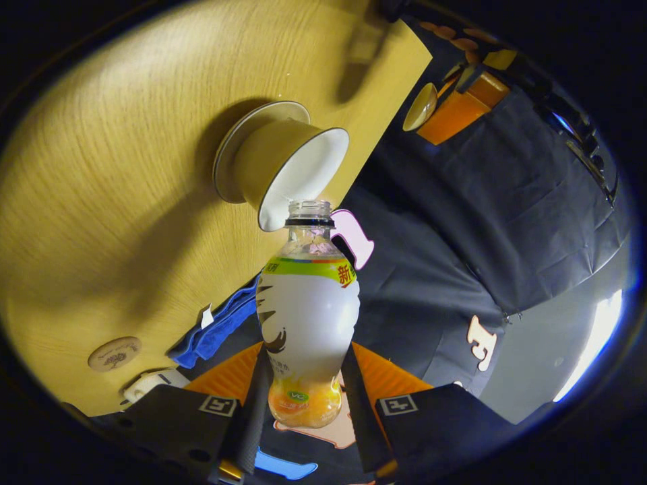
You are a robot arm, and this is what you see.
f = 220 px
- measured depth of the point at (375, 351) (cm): 66.5
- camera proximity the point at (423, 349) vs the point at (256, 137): point at (256, 137)
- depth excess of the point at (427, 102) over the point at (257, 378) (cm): 3.3
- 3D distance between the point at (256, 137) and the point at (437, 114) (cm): 15.2
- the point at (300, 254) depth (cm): 11.4
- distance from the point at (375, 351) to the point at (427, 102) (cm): 79.6
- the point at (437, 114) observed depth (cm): 13.4
